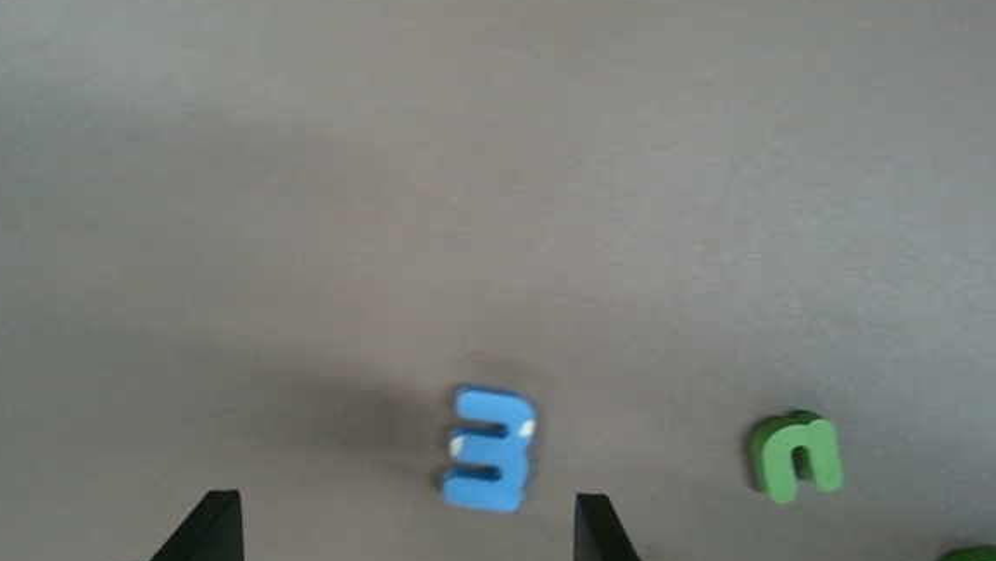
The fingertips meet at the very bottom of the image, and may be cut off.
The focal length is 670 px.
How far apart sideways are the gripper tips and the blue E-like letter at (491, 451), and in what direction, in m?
0.023m right, more or less.
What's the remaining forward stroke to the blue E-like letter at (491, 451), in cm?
The blue E-like letter at (491, 451): 3.9cm.
